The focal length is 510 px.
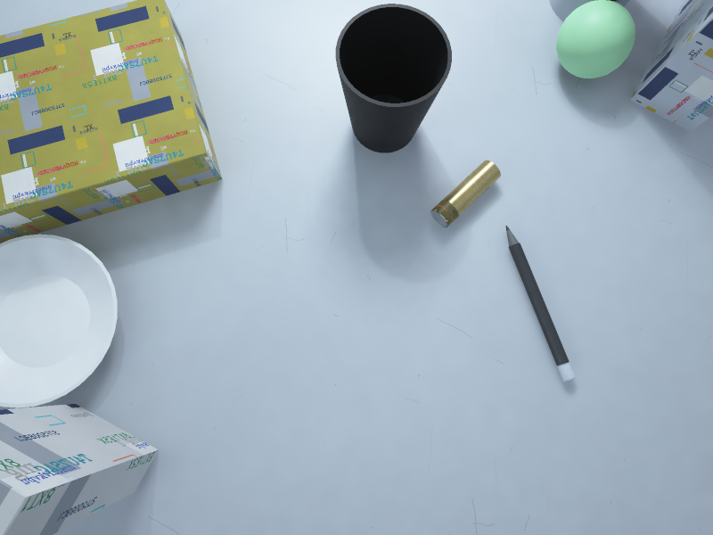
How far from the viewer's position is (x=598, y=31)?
447mm

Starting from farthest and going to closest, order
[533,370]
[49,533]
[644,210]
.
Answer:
1. [644,210]
2. [533,370]
3. [49,533]

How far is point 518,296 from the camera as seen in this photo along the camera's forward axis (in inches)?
18.03

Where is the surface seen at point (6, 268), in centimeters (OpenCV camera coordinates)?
(-30.2, 0.1, 44.3)

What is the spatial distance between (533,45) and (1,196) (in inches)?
19.73

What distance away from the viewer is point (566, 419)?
0.436 m

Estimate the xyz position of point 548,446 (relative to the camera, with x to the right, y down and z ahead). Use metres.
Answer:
(0.161, 0.150, 0.431)

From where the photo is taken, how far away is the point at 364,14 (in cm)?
39.7

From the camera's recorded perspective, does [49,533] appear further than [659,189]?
No

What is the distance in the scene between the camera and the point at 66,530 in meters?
0.411

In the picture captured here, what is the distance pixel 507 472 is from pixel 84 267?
0.398 metres

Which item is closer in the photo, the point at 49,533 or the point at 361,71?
the point at 49,533

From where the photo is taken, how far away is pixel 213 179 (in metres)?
0.471

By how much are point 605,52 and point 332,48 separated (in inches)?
9.88

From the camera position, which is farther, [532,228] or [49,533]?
[532,228]

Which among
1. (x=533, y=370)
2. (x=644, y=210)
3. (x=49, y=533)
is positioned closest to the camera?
(x=49, y=533)

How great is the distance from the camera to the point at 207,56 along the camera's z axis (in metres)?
0.505

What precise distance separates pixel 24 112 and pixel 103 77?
71 millimetres

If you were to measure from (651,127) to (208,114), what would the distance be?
42.8 cm

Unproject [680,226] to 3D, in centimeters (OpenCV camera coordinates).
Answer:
(30.0, -3.7, 47.5)

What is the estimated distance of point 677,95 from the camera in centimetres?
46.7

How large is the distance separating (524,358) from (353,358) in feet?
0.488

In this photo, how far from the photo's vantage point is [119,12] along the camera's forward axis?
0.450 metres
